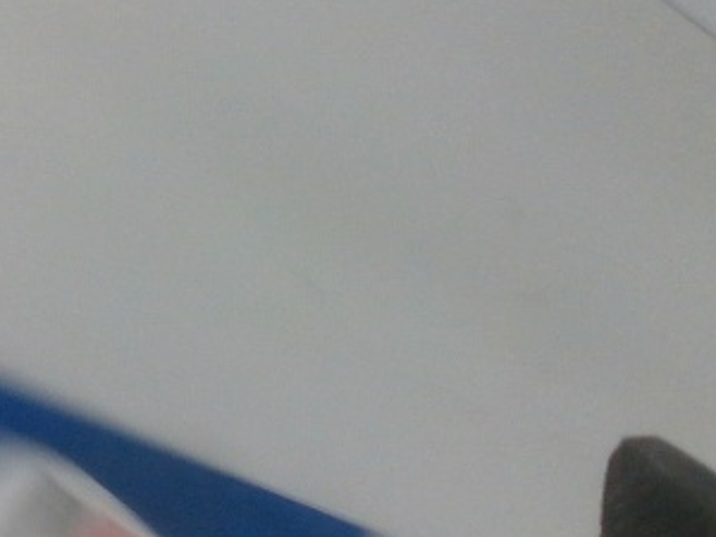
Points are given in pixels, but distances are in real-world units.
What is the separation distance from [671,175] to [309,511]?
0.268 m

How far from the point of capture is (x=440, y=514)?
465mm

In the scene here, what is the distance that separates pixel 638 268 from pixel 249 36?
226 mm

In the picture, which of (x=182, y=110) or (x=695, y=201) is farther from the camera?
(x=695, y=201)

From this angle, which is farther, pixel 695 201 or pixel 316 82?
pixel 695 201

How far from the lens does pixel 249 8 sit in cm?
46.3

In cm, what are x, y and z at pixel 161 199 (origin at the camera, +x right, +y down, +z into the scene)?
(-7.8, -2.8, 42.6)

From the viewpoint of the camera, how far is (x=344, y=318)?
18.08 inches

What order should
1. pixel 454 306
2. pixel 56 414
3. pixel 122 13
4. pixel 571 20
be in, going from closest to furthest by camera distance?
pixel 56 414
pixel 122 13
pixel 454 306
pixel 571 20

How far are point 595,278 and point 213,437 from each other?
0.214 meters

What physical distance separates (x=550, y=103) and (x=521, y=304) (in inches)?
4.04

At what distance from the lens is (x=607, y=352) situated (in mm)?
529

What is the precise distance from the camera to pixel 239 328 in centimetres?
43.3

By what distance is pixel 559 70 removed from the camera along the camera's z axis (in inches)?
21.40

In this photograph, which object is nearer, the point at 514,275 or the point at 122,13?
the point at 122,13

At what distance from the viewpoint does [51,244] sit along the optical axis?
37.9 centimetres

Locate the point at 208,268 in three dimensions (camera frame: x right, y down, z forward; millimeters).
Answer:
(-60, 0, 431)

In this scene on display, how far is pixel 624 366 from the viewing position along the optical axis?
1.748ft

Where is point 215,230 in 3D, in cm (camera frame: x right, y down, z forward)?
(-5.8, -1.6, 43.6)

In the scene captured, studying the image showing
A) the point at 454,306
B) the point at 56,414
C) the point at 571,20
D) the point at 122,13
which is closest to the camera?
the point at 56,414

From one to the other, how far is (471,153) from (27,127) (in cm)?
21.5

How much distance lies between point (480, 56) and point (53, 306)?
0.815 feet

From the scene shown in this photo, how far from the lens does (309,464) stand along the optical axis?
1.435 ft
